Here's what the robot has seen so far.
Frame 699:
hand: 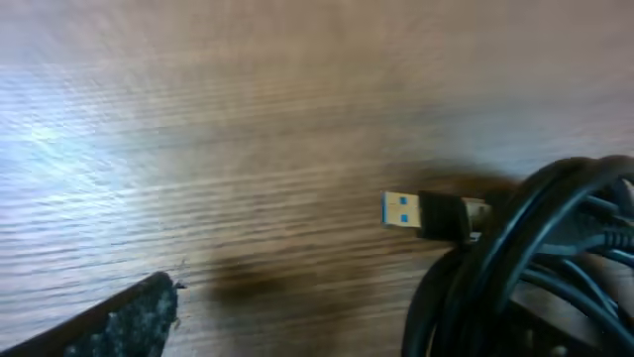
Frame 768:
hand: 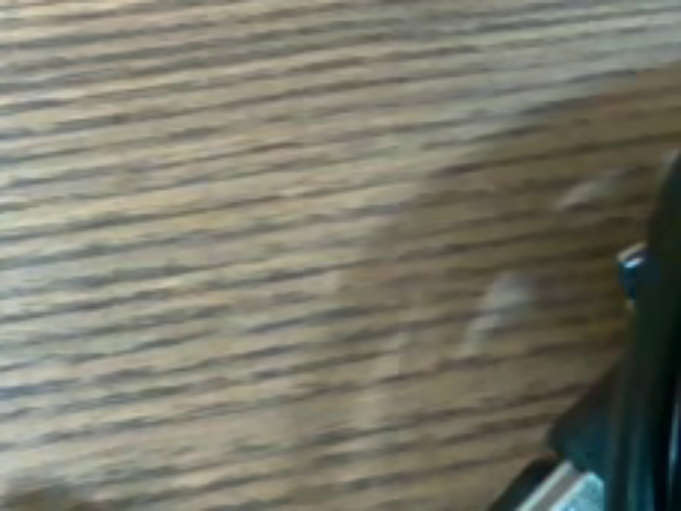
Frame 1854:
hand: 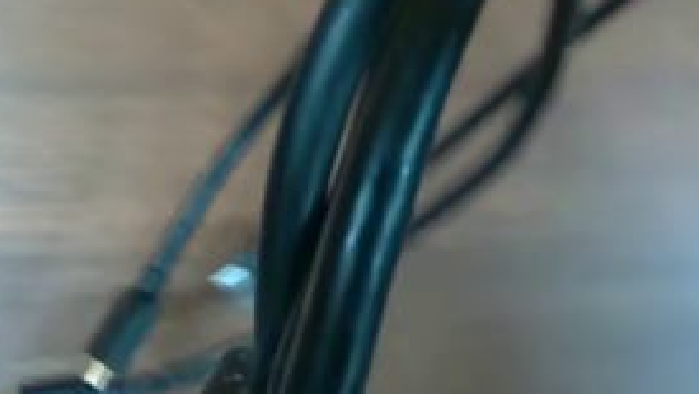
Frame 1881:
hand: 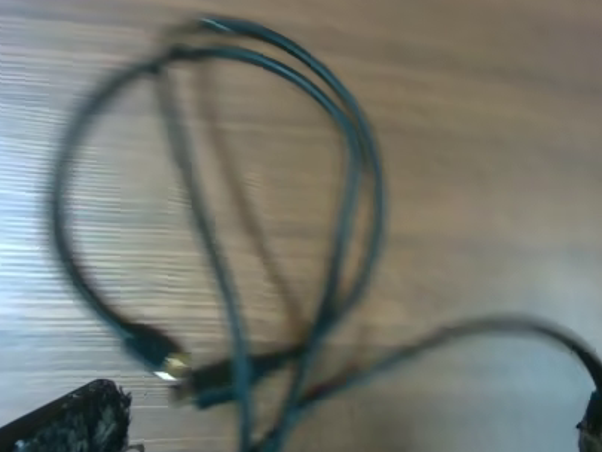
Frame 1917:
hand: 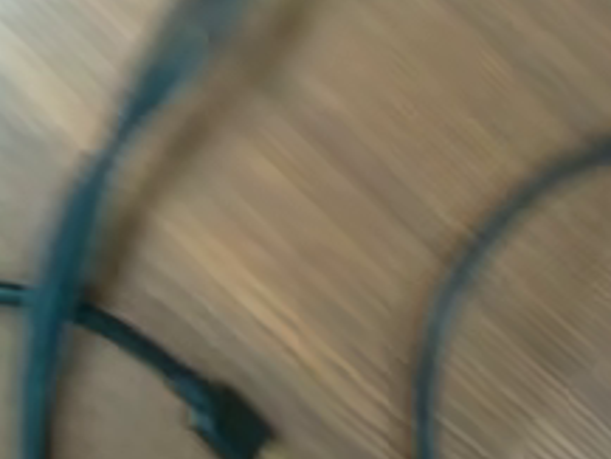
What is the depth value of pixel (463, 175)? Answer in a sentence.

It's about 25.0 centimeters away.

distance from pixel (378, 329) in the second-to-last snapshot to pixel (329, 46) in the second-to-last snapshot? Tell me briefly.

Straight line: 15.2 centimeters.

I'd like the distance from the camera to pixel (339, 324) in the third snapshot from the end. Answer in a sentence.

I'd say 6.9 centimeters.

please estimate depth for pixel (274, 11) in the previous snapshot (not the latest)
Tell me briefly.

About 25.9 centimeters from the camera.

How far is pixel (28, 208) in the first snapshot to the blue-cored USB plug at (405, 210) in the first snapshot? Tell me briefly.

Estimated: 13.2 centimeters.

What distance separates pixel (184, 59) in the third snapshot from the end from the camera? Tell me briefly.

Approximately 26.8 centimeters.

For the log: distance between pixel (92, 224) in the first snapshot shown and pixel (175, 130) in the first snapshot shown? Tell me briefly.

Straight line: 4.3 centimeters.

